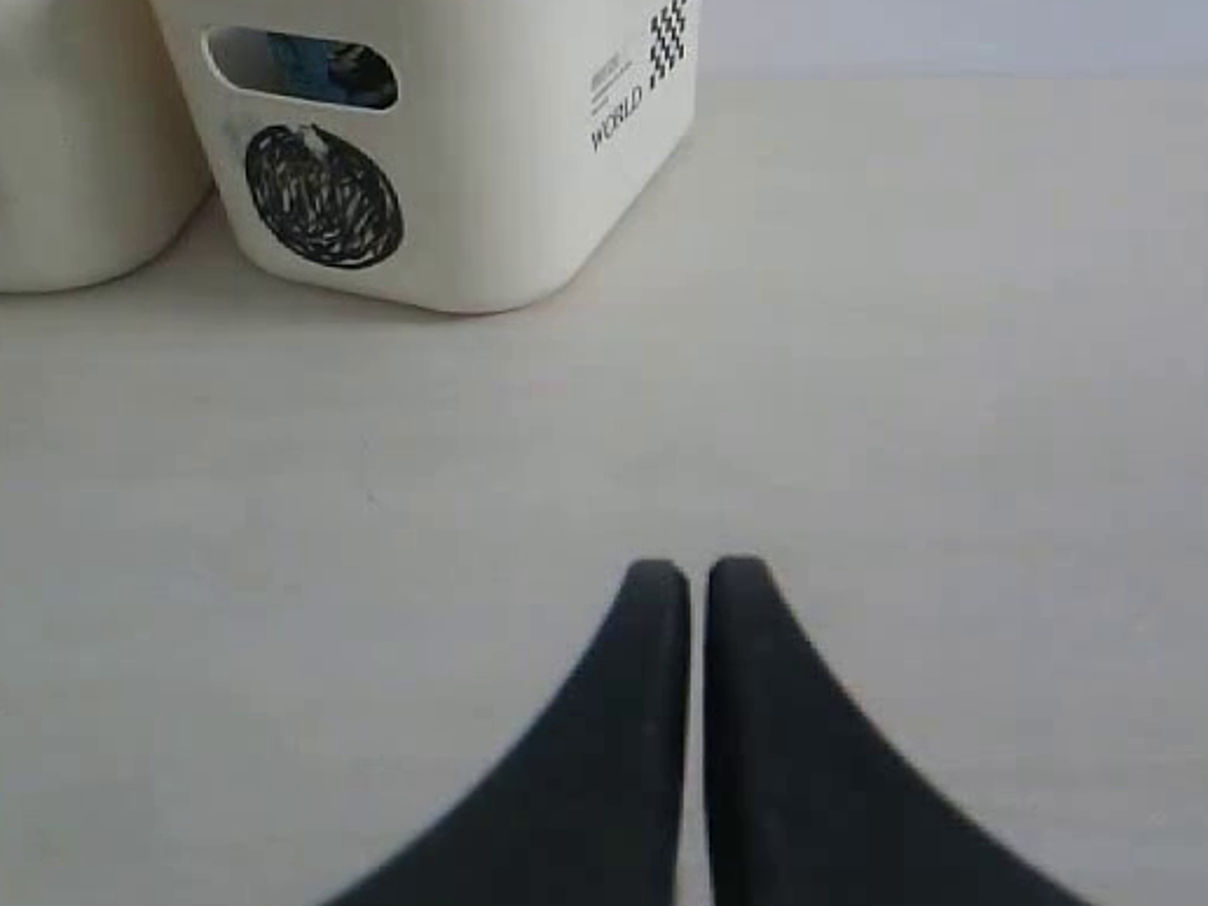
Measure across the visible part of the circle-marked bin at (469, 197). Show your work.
Actual span ≈ 22.9 cm
Edges: (179, 65), (694, 65)
Apparent span = 694 - 179 = 515 px
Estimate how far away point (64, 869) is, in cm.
28.0
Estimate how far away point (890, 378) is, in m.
0.436
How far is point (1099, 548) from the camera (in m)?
0.365
